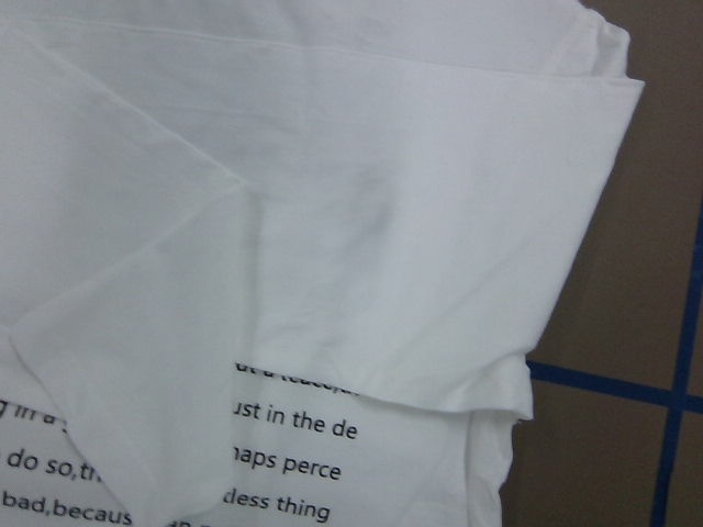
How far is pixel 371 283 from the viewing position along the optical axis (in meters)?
0.281

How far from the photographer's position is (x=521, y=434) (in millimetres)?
296

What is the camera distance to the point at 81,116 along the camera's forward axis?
270 millimetres

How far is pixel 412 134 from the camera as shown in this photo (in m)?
0.295

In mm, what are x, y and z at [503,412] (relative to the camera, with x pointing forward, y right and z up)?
(282, 84, -84)

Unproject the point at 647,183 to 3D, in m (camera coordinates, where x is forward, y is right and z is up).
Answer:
(0.315, 0.183, 0.049)

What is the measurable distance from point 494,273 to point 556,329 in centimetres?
5.3

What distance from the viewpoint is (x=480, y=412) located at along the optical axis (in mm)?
282

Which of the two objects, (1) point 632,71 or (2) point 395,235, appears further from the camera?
(1) point 632,71

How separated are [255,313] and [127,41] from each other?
164 mm

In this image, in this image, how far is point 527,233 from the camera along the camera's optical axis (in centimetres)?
30.1

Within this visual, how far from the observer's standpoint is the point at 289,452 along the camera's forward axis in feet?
0.877

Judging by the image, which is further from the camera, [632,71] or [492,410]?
[632,71]

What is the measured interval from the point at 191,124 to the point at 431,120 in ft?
0.445

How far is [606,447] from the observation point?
30.2 centimetres

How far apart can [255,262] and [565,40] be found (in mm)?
230

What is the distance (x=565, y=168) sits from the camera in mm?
309

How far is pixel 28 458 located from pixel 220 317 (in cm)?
11.6

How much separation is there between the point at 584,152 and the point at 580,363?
0.129 meters

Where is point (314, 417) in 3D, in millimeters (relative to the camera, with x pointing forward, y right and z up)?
(271, -20, -83)

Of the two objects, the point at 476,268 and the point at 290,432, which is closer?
the point at 290,432
